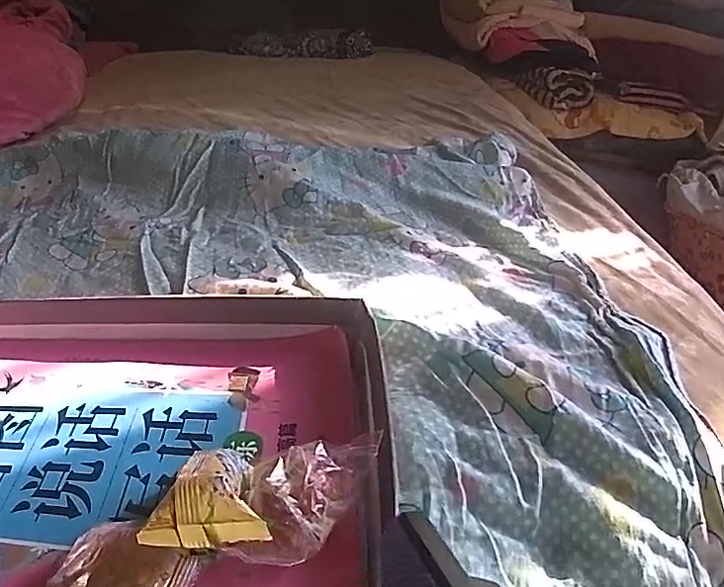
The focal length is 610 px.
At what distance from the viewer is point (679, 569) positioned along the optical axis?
0.787 feet

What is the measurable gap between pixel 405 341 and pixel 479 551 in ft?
0.493

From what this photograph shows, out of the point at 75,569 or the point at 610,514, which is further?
the point at 610,514

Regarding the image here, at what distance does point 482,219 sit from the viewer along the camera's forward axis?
579mm

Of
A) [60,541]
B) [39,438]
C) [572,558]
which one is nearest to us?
[60,541]

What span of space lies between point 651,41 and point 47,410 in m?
1.739

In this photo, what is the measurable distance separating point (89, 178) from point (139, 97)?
0.571m

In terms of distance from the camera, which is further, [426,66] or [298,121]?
[426,66]

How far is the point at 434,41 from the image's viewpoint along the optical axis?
6.176ft

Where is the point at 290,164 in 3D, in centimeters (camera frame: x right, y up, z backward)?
(-7.0, 13.3, -61.4)

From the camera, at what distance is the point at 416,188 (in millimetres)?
635

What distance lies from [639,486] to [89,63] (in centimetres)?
176.6

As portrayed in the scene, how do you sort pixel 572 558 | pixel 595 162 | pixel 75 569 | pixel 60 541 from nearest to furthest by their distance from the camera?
pixel 75 569 < pixel 60 541 < pixel 572 558 < pixel 595 162

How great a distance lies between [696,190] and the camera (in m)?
1.294

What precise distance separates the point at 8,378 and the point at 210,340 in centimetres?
12.7

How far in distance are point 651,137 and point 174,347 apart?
1512 mm

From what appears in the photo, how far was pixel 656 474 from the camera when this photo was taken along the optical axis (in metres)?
0.271

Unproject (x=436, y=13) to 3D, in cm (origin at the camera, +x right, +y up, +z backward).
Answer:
(29.4, 92.0, -186.7)

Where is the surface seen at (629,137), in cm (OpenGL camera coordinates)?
(72.9, 41.4, -147.0)

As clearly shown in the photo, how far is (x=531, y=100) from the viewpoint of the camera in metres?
1.456

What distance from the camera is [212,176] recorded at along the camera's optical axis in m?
0.598

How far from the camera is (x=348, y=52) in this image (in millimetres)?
1653

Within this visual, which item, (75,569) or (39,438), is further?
(39,438)
